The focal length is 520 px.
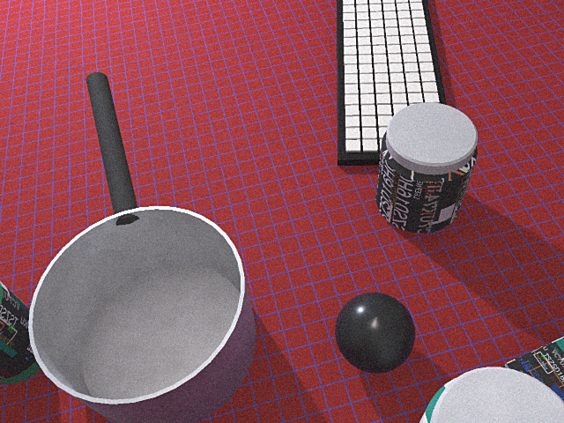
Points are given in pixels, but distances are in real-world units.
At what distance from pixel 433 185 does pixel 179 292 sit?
260 millimetres

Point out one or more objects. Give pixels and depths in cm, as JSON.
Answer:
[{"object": "keyboard", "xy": [381, 70], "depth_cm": 65.7}, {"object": "ball", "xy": [374, 332], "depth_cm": 40.5}, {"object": "jar", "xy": [425, 166], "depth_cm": 44.9}, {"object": "pot", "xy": [143, 304], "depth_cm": 50.3}]

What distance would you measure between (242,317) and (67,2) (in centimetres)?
69.2

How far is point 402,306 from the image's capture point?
0.426m

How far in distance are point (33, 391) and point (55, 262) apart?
0.422ft

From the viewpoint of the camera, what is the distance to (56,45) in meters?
0.776

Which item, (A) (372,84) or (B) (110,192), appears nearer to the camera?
(B) (110,192)

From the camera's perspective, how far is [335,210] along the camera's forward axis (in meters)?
0.556

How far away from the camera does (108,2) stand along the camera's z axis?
83.5cm

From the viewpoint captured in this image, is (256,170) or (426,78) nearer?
(256,170)

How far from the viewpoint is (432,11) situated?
0.749 metres

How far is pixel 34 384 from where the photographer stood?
0.469 m

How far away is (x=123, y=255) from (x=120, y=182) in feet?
0.234

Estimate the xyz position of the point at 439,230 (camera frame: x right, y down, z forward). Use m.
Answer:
(0.161, 0.019, 0.530)

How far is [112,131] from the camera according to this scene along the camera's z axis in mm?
496

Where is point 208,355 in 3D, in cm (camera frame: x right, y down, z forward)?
(-6.6, 13.0, 46.7)

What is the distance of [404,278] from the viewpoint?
0.502 metres

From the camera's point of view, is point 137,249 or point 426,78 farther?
point 426,78
